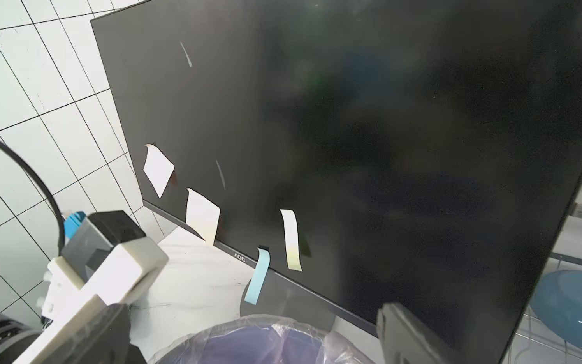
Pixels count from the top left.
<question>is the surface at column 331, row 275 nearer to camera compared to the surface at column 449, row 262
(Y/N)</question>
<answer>N</answer>
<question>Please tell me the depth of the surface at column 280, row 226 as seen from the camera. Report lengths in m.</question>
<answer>The camera is 0.335 m from the surface at column 280, row 226.</answer>
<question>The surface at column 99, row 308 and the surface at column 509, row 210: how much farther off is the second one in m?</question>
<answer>Something like 0.067 m.</answer>
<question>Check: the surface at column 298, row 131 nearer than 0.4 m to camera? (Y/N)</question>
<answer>Y</answer>
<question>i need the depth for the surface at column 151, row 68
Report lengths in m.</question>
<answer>I'd say 0.343 m.</answer>
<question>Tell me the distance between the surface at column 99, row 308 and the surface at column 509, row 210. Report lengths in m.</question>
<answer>Straight line: 0.272 m.</answer>
